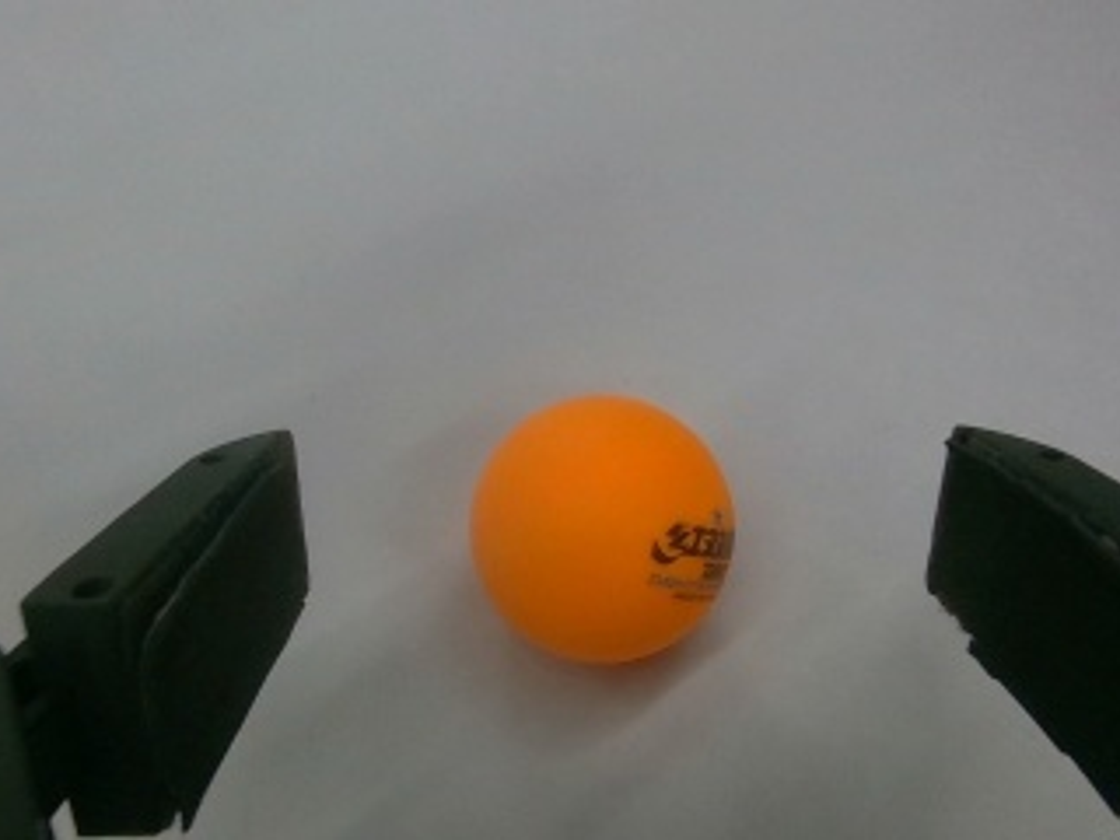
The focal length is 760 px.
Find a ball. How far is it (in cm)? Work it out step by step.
Pixel: (600, 526)
Edge pixels: (602, 397), (602, 663)
Span in pixels = 663 - 397 = 266 px
Real span ~ 3.8 cm
Depth = focal length * real span / span in pixels = 760 * 3.8 / 266 = 10.9 cm
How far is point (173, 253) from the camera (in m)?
0.165
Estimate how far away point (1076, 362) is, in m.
0.163
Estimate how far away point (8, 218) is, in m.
0.167
